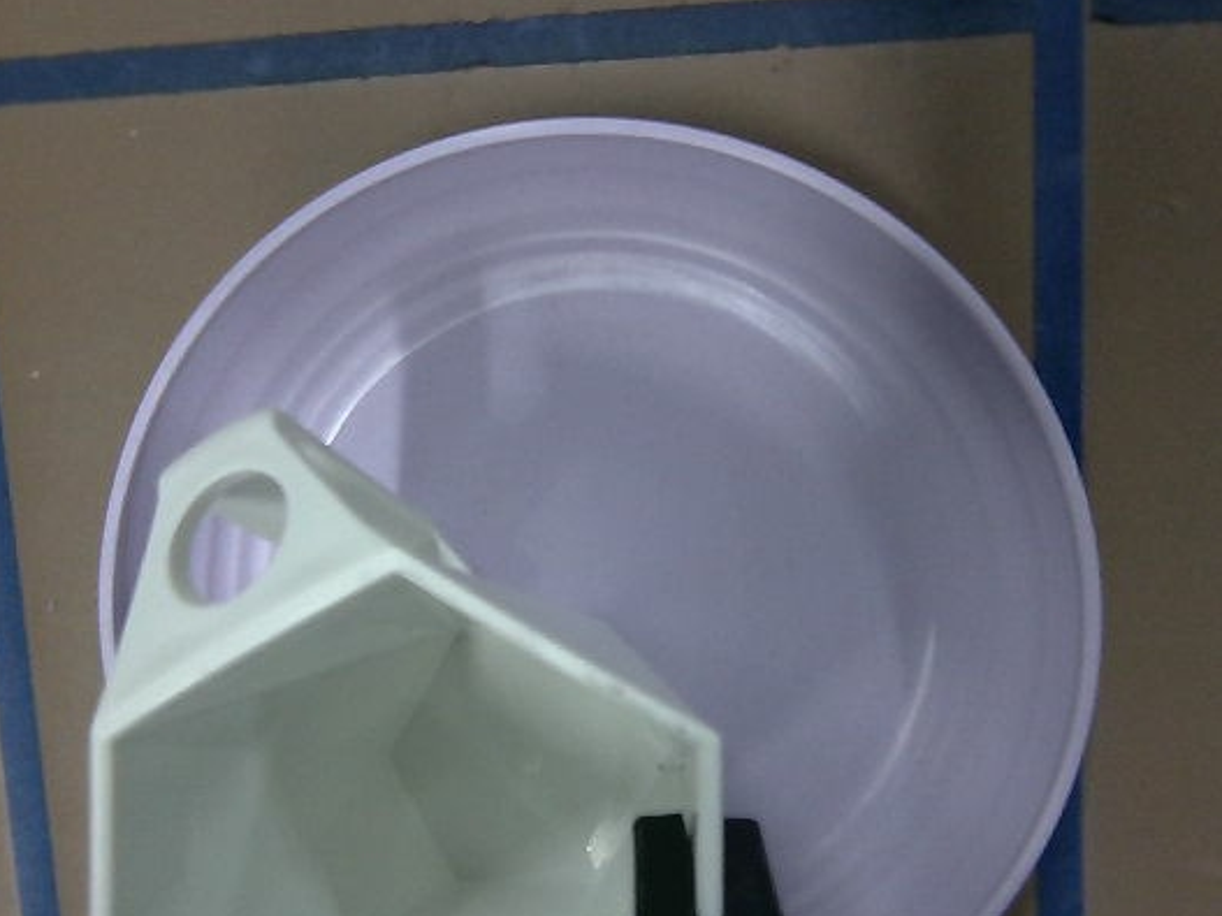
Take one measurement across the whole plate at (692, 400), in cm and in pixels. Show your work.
True size ≈ 18.6 cm
Opposite edges: (200, 309), (1093, 674)
Apparent size = sqrt((1093 - 200)^2 + (674 - 309)^2) = 965 px
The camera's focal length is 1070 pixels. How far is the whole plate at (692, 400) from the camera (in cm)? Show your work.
Distance from the camera = focal length * true size / apparent size = 1070 * 18.6 / 965 = 20.6 cm
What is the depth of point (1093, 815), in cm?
23.4
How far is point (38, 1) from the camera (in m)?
0.229
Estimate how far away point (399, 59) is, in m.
0.225
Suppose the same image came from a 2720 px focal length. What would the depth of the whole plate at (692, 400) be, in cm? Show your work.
Distance from the camera = focal length * true size / apparent size = 2720 * 18.6 / 965 = 52.4 cm
